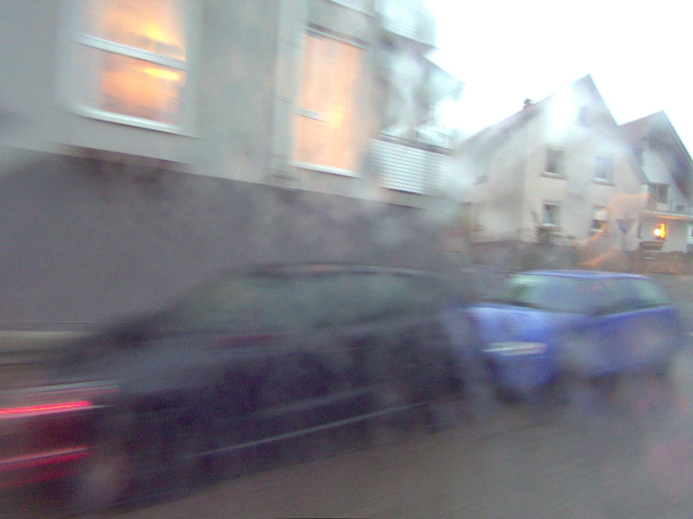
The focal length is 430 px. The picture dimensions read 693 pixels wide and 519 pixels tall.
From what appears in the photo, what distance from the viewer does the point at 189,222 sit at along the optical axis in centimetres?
670

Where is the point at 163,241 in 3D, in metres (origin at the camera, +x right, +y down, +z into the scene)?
(-2.86, -0.27, 6.54)

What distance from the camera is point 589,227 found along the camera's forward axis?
74.7 ft

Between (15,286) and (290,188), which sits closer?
(15,286)

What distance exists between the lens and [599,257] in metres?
20.1

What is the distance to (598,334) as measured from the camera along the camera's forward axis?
5.22m

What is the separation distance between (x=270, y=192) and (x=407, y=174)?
3.00m

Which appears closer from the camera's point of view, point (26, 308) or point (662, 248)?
point (26, 308)

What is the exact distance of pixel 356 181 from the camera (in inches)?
318

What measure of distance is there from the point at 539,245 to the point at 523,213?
1769 millimetres

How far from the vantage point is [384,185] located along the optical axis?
851cm

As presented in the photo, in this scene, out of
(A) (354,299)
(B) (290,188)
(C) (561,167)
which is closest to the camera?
(A) (354,299)

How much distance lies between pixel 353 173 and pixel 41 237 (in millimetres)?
5131

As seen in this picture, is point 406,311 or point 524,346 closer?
point 406,311

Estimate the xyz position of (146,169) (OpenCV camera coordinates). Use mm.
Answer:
(-3046, -1322, 6349)

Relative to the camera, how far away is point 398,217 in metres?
8.75

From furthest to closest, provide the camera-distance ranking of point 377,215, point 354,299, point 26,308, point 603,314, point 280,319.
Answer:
point 377,215, point 26,308, point 603,314, point 354,299, point 280,319

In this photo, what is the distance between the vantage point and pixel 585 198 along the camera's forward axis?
22689 mm

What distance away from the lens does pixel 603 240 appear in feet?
75.3

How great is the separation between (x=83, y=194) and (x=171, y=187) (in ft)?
3.97

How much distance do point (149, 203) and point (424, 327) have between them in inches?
188

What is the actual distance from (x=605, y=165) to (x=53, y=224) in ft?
83.0

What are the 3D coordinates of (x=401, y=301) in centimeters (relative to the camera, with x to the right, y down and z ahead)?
(49, 36, 386)
